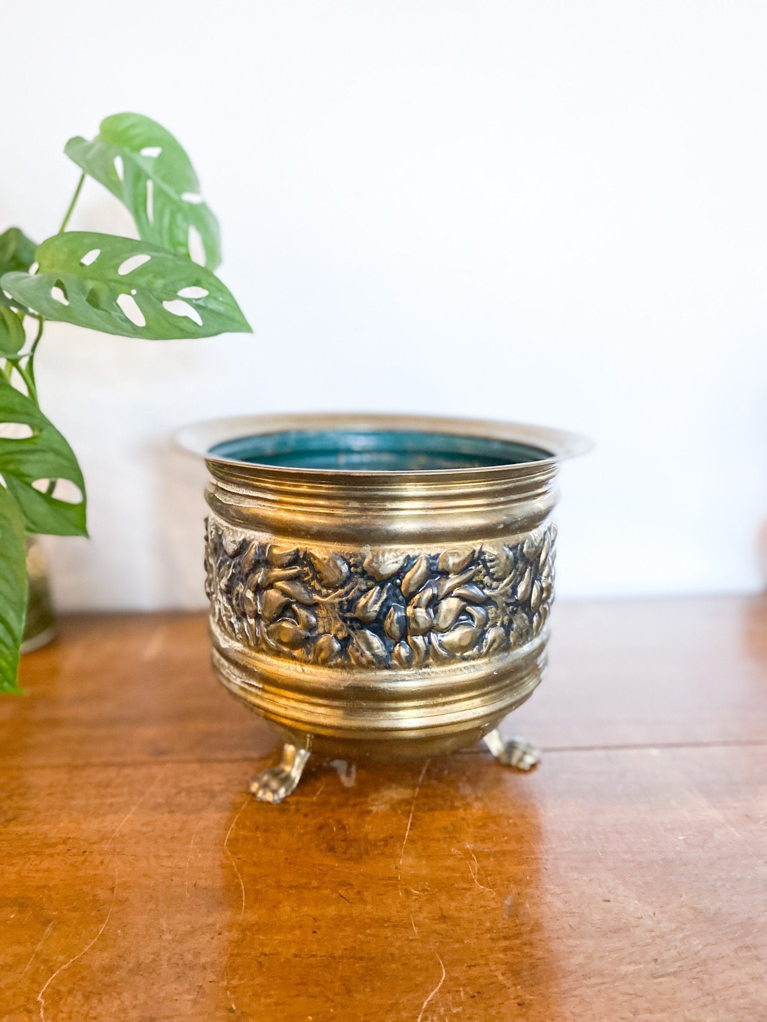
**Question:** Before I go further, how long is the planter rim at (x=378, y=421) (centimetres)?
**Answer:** approximately 24.9cm

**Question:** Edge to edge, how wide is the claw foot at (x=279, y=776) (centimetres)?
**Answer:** approximately 1.7cm

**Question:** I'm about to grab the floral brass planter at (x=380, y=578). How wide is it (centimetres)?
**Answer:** approximately 21.1cm

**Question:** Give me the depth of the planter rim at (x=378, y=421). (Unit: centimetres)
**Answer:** approximately 55.5cm

